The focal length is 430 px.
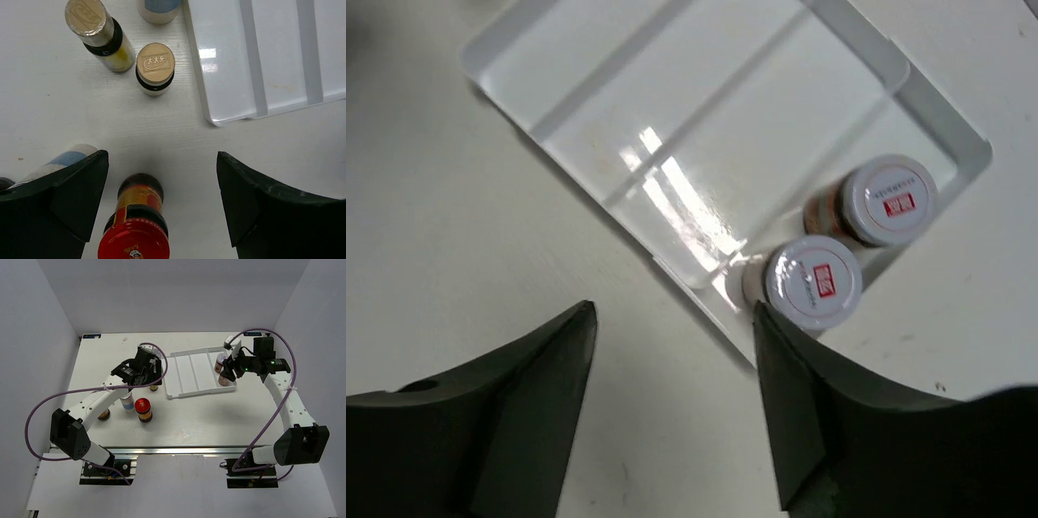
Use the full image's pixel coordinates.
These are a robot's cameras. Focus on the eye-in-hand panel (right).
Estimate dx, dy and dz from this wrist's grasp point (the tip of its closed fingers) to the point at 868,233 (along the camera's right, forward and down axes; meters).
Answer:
(0.122, 0.128, -0.037)

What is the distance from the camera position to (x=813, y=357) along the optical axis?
0.309ft

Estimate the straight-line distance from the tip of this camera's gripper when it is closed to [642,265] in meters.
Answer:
0.214

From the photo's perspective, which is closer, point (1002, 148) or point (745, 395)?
point (745, 395)

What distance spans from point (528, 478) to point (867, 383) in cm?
7.1

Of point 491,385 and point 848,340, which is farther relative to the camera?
point 848,340

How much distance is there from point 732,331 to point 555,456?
0.873ft

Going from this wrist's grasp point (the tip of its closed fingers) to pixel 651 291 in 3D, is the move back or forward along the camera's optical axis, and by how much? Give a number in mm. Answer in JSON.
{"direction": "forward", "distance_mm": 210}

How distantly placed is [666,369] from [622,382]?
3.8cm

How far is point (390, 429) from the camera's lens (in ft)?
0.157

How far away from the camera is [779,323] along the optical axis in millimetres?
121

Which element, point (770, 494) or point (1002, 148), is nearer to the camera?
point (770, 494)

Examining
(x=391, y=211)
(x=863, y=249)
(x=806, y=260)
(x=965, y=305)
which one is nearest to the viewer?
(x=806, y=260)

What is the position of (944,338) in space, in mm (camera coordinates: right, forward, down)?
(227, 378, 66)

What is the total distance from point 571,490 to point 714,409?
0.135m

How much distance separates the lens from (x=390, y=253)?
1.130 feet

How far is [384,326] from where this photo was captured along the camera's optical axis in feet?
1.120

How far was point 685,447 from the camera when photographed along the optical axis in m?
0.355

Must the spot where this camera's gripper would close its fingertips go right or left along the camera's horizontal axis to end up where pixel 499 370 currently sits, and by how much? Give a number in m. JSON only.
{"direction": "left", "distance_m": 0.033}

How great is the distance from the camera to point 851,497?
0.066 m

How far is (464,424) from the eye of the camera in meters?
0.062

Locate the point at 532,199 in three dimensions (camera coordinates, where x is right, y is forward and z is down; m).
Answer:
(-0.134, 0.355, -0.056)

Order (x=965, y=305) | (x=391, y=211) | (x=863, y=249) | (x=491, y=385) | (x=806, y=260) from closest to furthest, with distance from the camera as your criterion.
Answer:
(x=491, y=385)
(x=806, y=260)
(x=863, y=249)
(x=391, y=211)
(x=965, y=305)

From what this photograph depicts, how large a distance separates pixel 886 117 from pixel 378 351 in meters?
0.477

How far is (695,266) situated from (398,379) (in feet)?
0.851

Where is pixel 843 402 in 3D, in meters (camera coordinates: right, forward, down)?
(0.024, 0.066, 0.022)

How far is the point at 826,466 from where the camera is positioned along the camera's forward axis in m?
0.069
